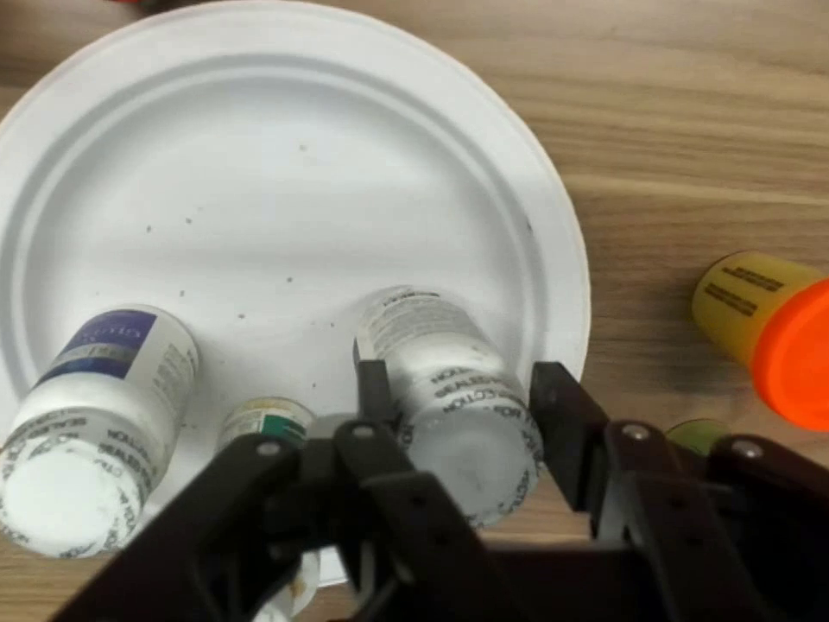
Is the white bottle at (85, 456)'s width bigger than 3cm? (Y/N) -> Y
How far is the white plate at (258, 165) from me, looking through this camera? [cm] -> 21.7cm
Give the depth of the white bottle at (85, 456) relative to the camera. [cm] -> 16.1cm
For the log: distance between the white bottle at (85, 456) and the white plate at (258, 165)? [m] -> 0.110m
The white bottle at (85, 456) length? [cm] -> 8.9cm
